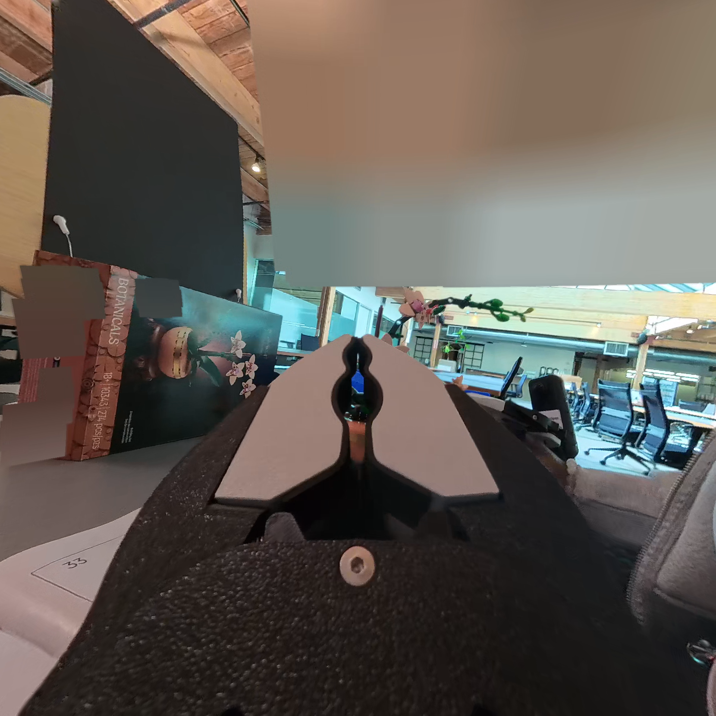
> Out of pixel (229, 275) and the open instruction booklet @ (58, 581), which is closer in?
open instruction booklet @ (58, 581)
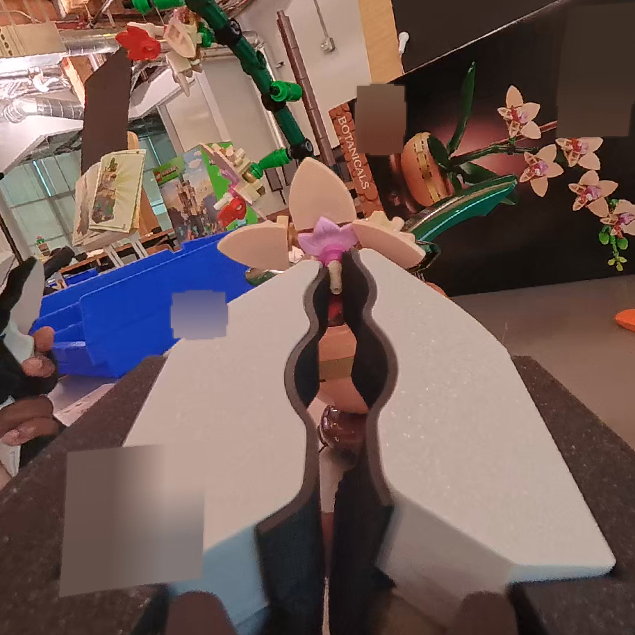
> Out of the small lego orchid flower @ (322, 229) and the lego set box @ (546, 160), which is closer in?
small lego orchid flower
